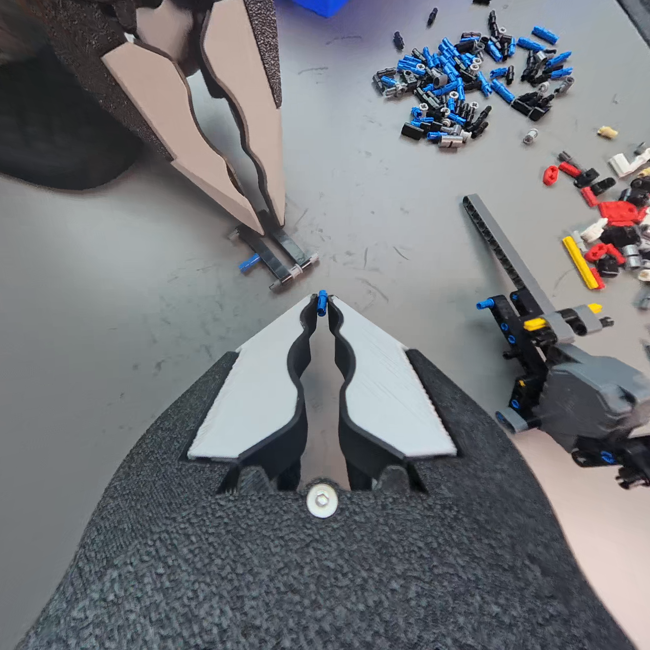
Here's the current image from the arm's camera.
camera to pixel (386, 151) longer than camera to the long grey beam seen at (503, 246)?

Yes.

